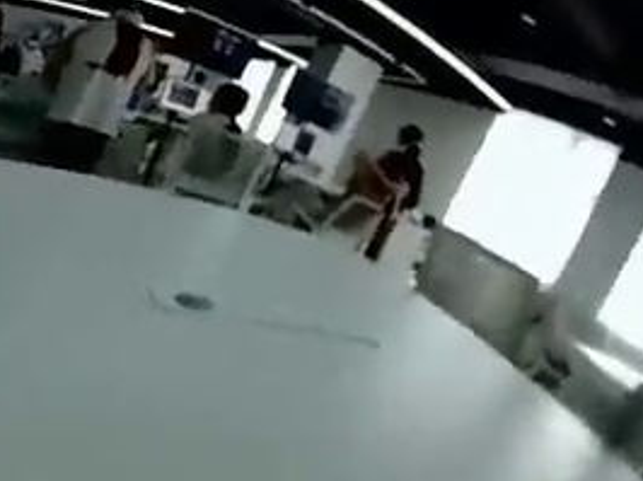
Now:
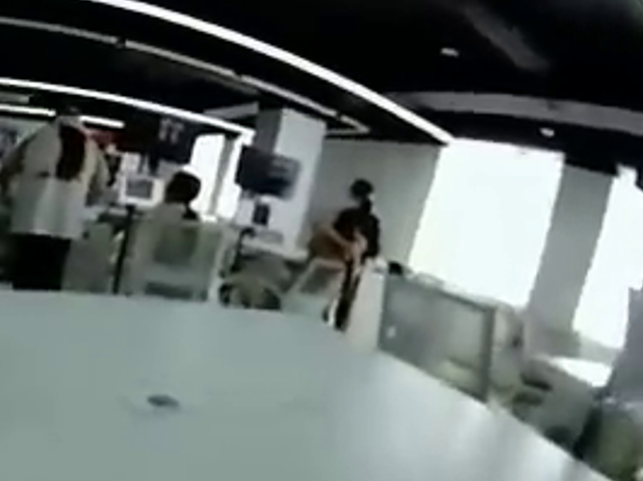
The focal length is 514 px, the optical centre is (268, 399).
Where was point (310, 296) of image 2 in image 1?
[342, 231]
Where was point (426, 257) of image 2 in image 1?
[462, 218]
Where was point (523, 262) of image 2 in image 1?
[559, 243]
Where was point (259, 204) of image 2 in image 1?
[304, 132]
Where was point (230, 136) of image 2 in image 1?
[283, 64]
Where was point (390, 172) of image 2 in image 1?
[441, 128]
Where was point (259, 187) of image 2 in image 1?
[308, 114]
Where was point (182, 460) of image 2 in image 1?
[209, 375]
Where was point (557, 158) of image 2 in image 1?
[613, 150]
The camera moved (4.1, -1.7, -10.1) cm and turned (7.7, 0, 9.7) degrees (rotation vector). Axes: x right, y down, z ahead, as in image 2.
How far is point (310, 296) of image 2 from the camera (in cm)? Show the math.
Match in image 1: (342, 231)
Lens distortion: too large to triangulate
Depth ≈ 321.9 cm
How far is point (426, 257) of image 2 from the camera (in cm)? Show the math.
Match in image 1: (462, 218)
Lens distortion: too large to triangulate
Depth ≈ 557.8 cm
